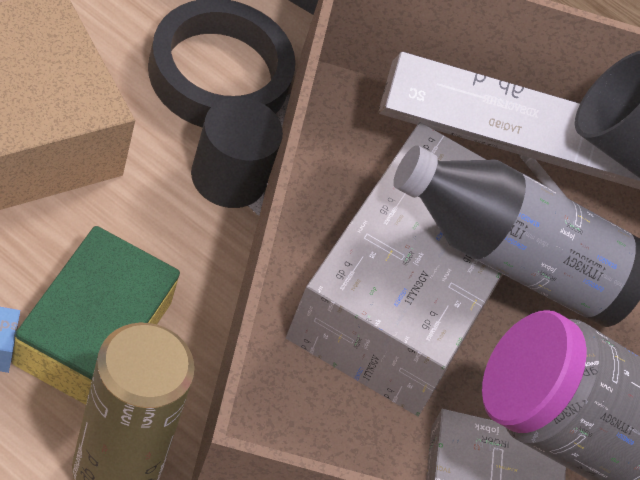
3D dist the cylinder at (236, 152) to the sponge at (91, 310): 150 mm
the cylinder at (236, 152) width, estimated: 51 mm
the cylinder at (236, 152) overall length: 75 mm
